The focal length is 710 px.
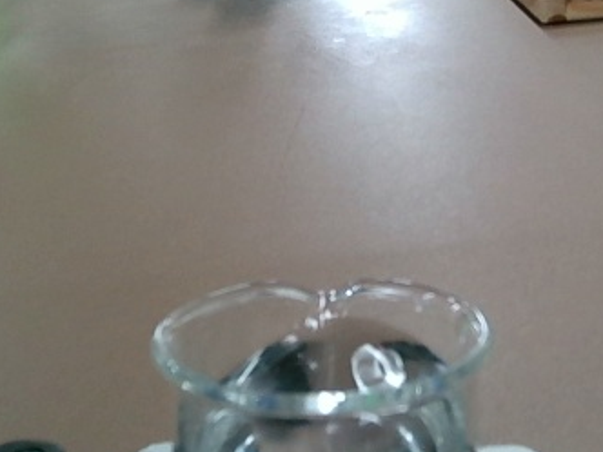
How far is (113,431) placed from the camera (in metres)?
0.188

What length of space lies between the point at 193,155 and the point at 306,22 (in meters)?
0.213

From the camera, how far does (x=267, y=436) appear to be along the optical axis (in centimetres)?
12.3

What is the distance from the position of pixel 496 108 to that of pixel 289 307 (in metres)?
0.188

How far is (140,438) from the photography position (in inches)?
7.23

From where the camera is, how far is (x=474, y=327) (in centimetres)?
17.3

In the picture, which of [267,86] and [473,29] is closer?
[267,86]

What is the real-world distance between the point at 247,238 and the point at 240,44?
25.1cm

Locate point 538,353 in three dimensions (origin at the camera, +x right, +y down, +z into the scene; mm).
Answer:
(63, 34, 185)

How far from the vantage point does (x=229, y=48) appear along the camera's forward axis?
0.468 meters

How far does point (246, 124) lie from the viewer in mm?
350

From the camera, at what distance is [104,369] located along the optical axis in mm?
208

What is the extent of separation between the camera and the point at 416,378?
0.151 metres

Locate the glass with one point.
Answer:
(318,418)

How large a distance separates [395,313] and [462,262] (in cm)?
5.3

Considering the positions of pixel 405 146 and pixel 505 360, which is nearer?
pixel 505 360

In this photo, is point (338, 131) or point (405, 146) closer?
point (405, 146)

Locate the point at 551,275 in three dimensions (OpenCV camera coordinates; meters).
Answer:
(0.077, 0.015, 0.212)
